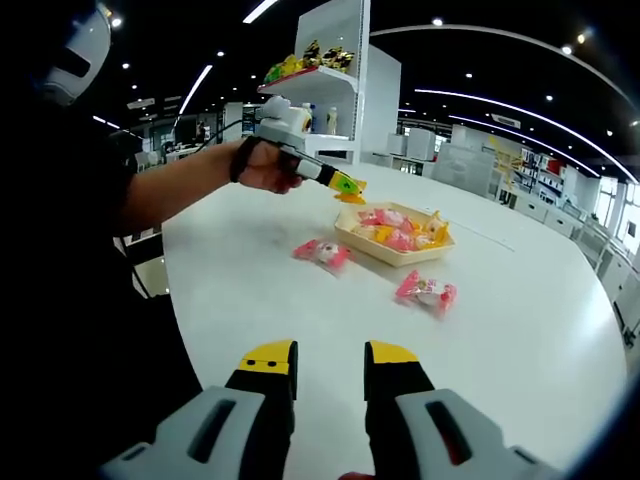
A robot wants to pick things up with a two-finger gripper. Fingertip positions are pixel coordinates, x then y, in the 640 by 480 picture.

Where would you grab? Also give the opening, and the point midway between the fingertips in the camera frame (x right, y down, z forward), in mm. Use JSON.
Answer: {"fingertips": [[293, 250], [350, 264]], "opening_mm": 85, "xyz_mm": [-11, 22, 291]}

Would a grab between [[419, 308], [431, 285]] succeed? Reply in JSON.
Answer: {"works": true}

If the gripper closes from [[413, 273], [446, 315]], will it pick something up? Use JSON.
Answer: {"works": true}

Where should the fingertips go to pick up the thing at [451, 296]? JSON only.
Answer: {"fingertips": [[394, 282], [457, 309]]}

